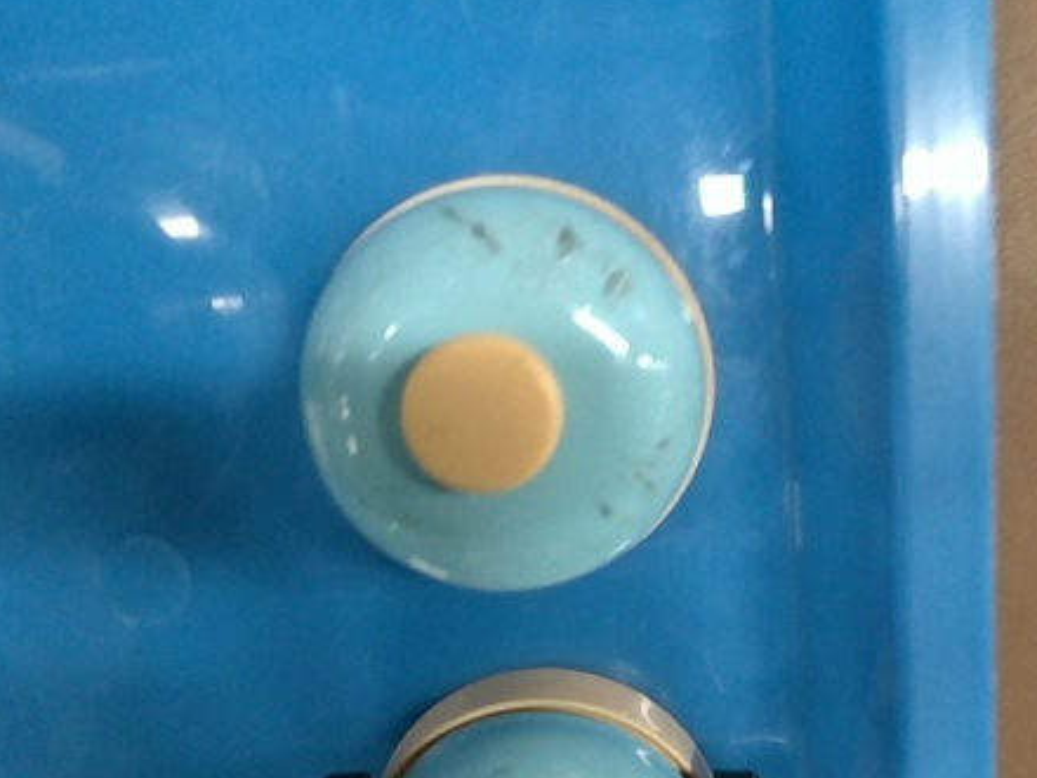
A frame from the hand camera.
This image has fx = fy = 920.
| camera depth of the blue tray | 144 millimetres |
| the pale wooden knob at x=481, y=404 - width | 19 millimetres |
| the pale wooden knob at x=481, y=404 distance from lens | 110 millimetres |
